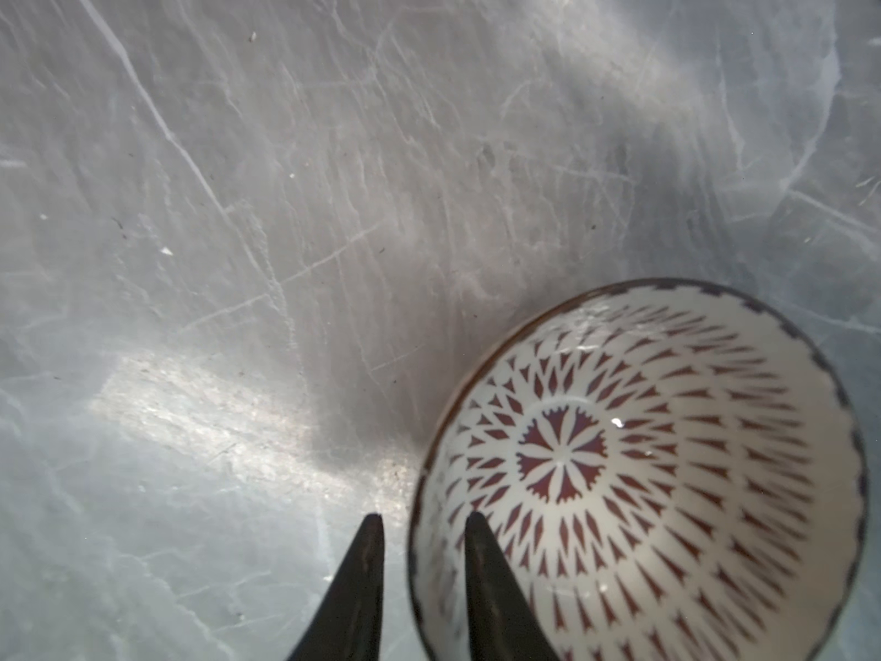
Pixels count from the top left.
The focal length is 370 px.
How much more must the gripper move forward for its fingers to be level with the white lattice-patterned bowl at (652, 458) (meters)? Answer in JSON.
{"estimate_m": 0.028}
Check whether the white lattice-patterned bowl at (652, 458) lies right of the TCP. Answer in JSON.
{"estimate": true}
